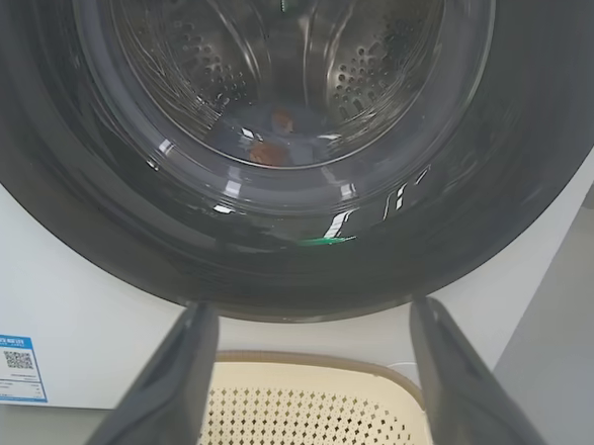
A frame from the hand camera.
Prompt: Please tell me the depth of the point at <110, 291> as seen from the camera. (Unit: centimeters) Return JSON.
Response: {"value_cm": 46.1}

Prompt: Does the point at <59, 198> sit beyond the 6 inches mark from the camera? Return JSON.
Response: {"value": true}

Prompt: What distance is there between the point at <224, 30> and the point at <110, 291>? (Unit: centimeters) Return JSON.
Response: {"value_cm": 25.4}

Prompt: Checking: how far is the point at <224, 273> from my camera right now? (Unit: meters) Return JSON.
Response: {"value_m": 0.413}

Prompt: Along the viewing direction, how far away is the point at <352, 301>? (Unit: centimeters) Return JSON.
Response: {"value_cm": 41.6}

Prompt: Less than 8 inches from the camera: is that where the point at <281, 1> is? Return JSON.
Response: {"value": false}

